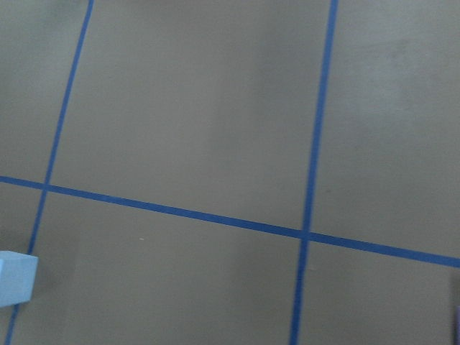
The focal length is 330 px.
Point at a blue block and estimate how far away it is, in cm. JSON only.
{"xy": [18, 267], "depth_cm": 45.3}
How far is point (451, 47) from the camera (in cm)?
39.6
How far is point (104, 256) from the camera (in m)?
0.46
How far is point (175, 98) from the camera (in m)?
0.48
